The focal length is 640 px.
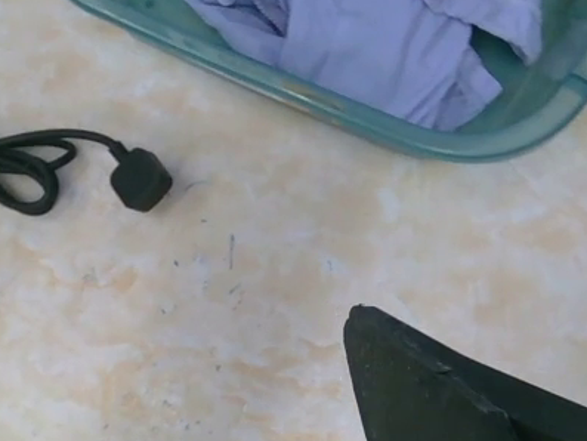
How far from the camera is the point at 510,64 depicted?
0.466 meters

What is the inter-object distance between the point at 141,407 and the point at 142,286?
81mm

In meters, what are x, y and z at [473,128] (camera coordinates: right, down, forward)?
(0.115, -0.060, 0.446)

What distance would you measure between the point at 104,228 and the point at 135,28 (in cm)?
14.1

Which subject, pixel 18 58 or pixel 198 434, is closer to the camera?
pixel 198 434

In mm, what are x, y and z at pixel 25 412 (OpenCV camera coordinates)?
(-182, 131, 409)

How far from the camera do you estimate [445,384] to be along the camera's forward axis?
0.331 feet

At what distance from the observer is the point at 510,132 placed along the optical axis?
14.73 inches

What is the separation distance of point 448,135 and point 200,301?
0.616ft

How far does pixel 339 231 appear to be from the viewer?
0.445 meters

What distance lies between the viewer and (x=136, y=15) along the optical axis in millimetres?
399

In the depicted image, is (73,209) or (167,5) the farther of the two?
(167,5)

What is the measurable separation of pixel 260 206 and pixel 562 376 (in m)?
0.214

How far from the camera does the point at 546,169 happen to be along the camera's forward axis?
457 mm

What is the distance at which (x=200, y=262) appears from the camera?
1.437 ft

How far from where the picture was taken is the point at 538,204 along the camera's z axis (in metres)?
0.450

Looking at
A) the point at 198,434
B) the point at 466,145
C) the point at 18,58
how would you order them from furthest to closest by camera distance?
the point at 18,58 > the point at 198,434 > the point at 466,145

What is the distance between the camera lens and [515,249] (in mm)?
443

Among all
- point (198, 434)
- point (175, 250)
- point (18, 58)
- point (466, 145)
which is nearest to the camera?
point (466, 145)

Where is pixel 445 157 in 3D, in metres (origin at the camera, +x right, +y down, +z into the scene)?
(0.082, -0.035, 0.375)

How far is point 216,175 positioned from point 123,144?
0.245ft

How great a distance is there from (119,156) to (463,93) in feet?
0.761
